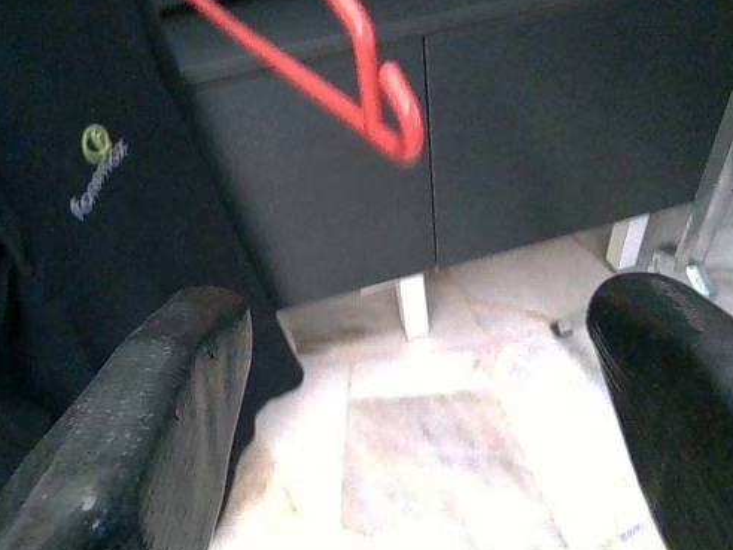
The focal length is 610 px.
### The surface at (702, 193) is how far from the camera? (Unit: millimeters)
Roughly 583mm from the viewpoint.

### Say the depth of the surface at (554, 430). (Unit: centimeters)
About 85cm.

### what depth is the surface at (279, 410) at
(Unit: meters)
Close to 0.93m.

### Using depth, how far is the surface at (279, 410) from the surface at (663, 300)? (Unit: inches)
Around 35in.

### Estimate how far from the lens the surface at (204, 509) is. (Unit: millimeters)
The camera is 77mm from the surface at (204, 509).

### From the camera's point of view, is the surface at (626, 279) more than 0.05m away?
yes

